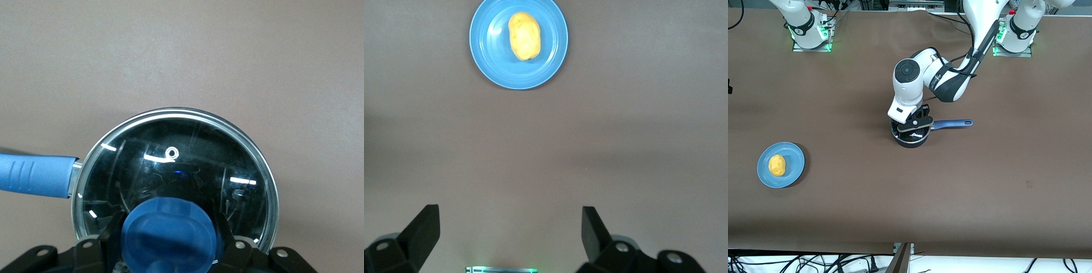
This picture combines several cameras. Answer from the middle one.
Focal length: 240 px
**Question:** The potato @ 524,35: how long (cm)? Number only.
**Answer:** 9

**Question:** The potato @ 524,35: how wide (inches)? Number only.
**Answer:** 2

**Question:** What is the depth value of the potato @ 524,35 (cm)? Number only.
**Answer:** 46

